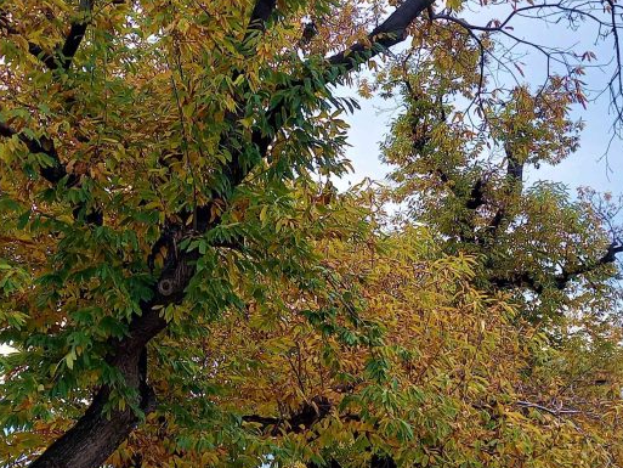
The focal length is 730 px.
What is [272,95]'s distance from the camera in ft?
20.9

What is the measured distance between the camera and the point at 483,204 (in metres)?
21.3

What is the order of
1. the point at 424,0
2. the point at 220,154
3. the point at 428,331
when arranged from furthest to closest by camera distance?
the point at 428,331 > the point at 424,0 > the point at 220,154

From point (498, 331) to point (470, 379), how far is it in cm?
221

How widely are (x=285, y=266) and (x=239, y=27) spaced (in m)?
2.32

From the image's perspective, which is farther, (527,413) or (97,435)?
(527,413)

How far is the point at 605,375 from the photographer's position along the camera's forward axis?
1876cm

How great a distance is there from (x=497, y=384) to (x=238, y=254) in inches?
202

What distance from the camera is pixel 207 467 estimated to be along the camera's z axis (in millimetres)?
11104

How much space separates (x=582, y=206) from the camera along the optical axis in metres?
21.8

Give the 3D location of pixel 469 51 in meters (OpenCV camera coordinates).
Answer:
(2.02, -2.35, 9.70)

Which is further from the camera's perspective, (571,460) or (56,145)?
(571,460)

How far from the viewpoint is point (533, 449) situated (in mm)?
8544

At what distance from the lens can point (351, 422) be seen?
31.3 ft

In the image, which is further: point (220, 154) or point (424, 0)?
point (424, 0)

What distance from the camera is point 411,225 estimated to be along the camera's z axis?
14.9m

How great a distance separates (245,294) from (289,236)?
1198 millimetres

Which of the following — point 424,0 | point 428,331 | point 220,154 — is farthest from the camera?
point 428,331

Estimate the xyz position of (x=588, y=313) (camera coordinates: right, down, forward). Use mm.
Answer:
(8243, 2390, 22476)

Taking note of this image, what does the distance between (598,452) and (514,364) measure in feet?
11.2

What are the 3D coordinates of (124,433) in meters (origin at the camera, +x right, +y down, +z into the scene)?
(-1.95, 2.08, 7.38)

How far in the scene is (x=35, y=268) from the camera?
8.01 m

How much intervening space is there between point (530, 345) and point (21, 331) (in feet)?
27.2
